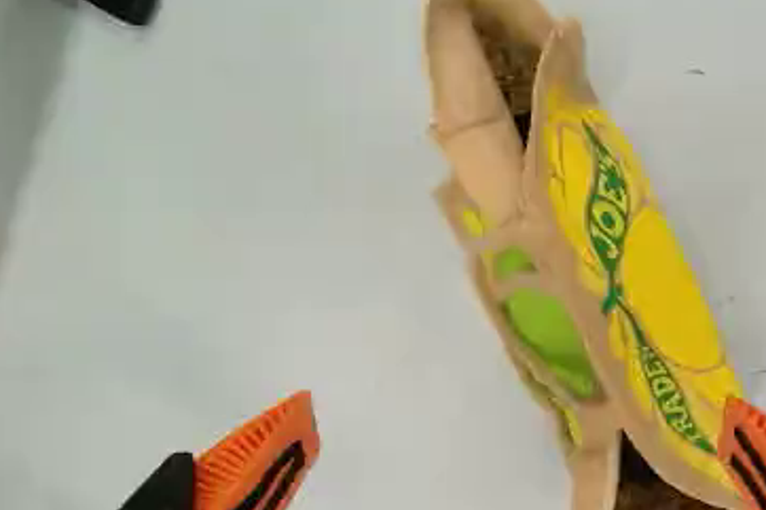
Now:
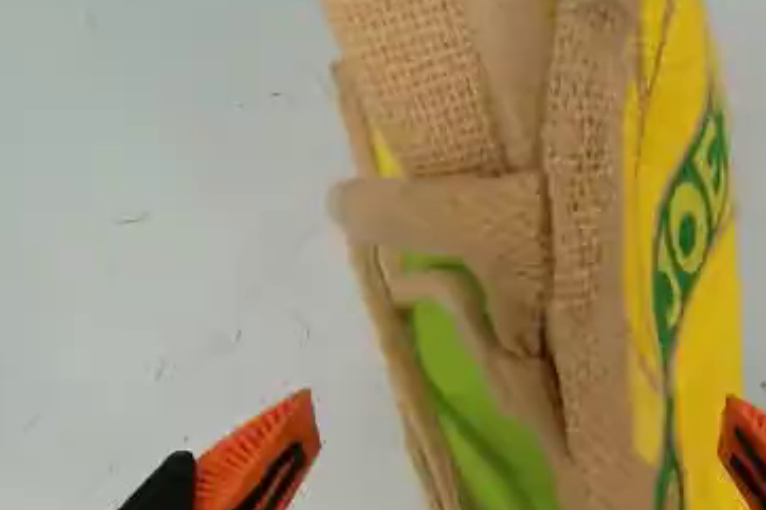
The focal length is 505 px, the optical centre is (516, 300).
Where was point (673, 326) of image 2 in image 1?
[615, 258]
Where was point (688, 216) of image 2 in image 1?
[606, 213]
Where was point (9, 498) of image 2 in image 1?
[304, 489]
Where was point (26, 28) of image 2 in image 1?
[277, 220]
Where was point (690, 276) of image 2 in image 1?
[618, 236]
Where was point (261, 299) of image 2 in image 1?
[423, 328]
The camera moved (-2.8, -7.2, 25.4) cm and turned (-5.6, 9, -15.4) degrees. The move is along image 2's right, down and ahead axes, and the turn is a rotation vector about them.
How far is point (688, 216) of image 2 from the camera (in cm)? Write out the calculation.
Match in image 1: (606, 213)
Lens distortion: small
Without the rotation = (606, 213) rotated by (5.6, -9, 15.4) degrees = (554, 181)
Disparity in x = 554 − 688 = -134 px
Pixels from centre = 554 − 516 = 38 px
Depth = (focal length × move right − pixels from centre × move ahead) ÷ disparity = (505 × (-2.8) − 38 × 25.4) ÷ (-134) = (-1414 − 965.2) ÷ (-134) = -2379.2 ÷ (-134) = 17.8 cm
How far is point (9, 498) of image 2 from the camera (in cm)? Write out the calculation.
Match in image 1: (304, 489)
Lens distortion: too large to triangulate
Depth ≈ 42.1 cm
